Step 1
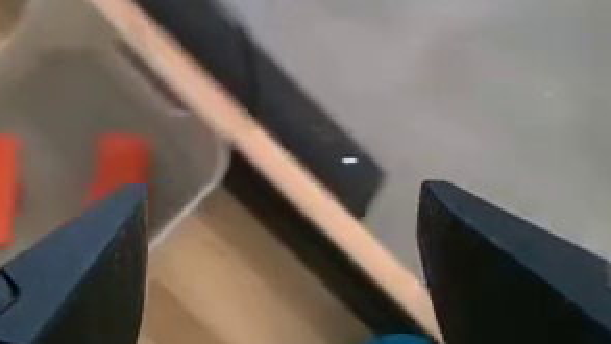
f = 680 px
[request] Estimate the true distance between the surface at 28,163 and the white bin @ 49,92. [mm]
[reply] 46
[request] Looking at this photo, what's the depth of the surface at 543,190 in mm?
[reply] 1454
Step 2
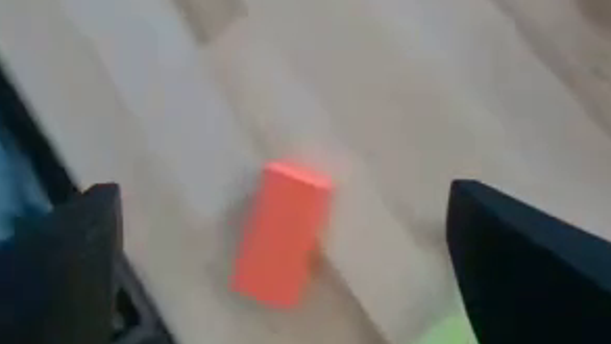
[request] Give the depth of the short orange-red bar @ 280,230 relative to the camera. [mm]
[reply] 314
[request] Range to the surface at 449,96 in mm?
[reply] 294
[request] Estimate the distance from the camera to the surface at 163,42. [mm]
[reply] 331
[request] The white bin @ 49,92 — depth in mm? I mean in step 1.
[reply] 407
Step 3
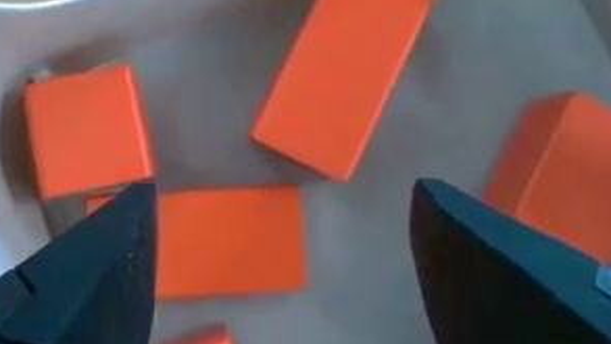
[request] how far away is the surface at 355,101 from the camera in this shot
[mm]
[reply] 182
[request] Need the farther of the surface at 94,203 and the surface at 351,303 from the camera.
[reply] surface at 351,303
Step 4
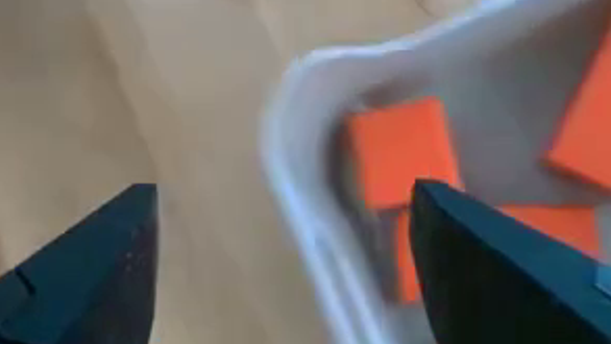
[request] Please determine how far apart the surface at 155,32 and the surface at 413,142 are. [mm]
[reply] 119
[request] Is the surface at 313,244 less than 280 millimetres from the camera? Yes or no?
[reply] yes
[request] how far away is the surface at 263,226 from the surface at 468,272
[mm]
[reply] 173
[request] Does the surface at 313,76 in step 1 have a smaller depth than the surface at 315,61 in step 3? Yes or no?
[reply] no
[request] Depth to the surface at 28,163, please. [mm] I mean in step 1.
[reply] 398
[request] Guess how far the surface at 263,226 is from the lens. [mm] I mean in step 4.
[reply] 258
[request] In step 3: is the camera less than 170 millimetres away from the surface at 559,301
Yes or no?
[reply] yes
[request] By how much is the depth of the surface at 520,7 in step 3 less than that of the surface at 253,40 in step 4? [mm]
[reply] 41
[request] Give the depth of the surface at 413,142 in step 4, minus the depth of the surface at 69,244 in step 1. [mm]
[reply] 134
